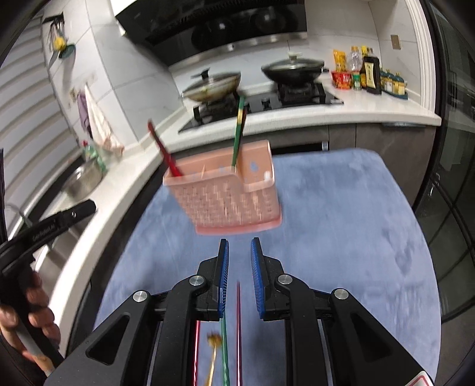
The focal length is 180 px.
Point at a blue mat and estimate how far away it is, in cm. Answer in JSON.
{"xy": [341, 208], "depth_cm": 32.6}
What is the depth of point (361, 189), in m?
0.341
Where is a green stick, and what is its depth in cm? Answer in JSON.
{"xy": [237, 131], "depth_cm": 27.4}
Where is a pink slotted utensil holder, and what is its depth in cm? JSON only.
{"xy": [229, 197], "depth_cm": 29.9}
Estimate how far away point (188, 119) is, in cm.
97.0
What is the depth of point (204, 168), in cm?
33.7
